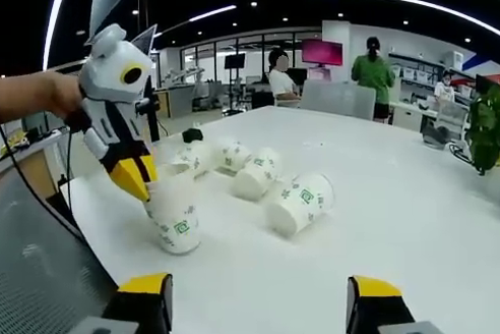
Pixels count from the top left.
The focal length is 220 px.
1. Any idea how wide the paper cup located at (251, 182) is? Give it in metres. Reply in plain English.
In reality, the paper cup located at (251, 182) is 0.057 metres wide.
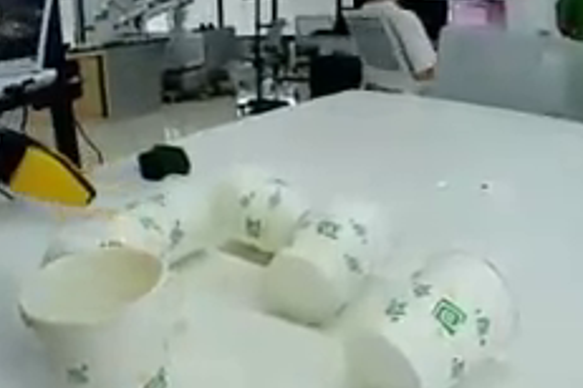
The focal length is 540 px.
2. Any idea how wide the white paper cup located at (316, 275) is? Give it in metres. Reply in plain English.
In reality, the white paper cup located at (316, 275) is 0.053 metres wide.
